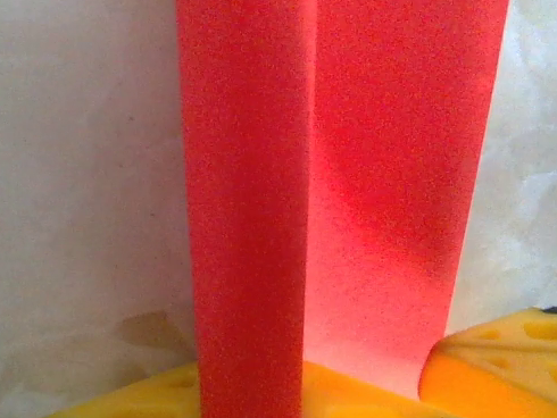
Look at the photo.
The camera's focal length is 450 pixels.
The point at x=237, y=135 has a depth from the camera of 2 inches.
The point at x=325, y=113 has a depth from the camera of 3 inches.
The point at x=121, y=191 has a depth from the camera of 3 inches.
